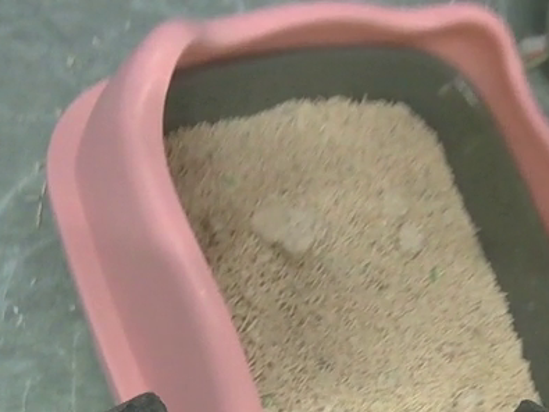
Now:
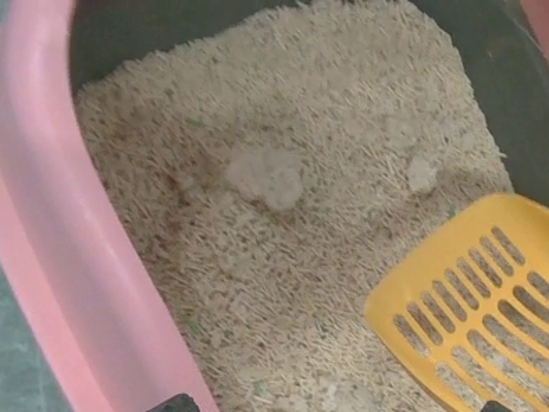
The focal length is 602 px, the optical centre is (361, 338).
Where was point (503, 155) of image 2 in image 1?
[477, 230]
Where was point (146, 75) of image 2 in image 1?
[194, 140]
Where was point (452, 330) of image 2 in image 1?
moved
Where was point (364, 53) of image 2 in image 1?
[367, 141]
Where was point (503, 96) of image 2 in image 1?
[477, 183]
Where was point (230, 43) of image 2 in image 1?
[261, 123]
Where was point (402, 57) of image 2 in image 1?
[397, 147]
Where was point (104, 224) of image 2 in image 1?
[178, 226]
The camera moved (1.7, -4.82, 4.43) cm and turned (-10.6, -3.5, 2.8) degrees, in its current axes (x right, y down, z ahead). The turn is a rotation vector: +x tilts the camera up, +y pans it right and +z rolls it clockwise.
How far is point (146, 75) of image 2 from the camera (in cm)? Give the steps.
Same point in image 1: (194, 140)
Lens distortion: small
Without the rotation = (194, 140) rotated by (10.6, 3.5, -2.8) degrees = (208, 20)
Shift in x = 208 − 146 = 62 px
Pixels from centre = 208 − 361 = -153 px
Depth = (focal length × move right − pixels from centre × move ahead) ÷ shift = (602 × 1.7 − (-153) × 4.43) ÷ 62 = (1023.4 − (-677.79)) ÷ 62 = 1701.19 ÷ 62 = 27.4 cm
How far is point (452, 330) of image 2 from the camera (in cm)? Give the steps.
Same point in image 1: it moved, so can't triangulate
Depth ≈ 25.2 cm
